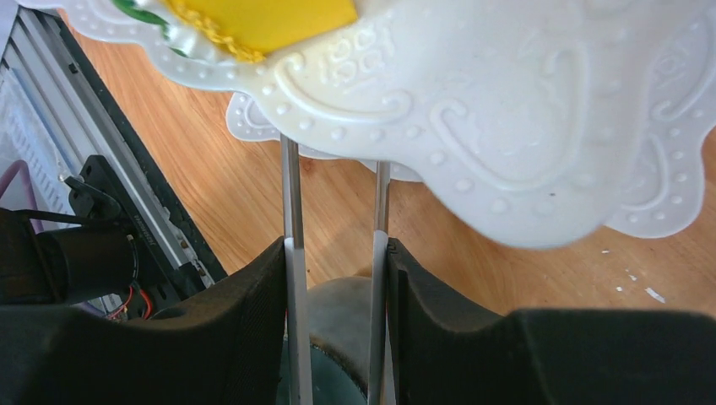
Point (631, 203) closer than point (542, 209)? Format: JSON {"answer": false}
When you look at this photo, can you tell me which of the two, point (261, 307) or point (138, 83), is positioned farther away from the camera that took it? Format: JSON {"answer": "point (138, 83)"}
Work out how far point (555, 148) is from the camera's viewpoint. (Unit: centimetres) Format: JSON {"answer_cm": 7.4}
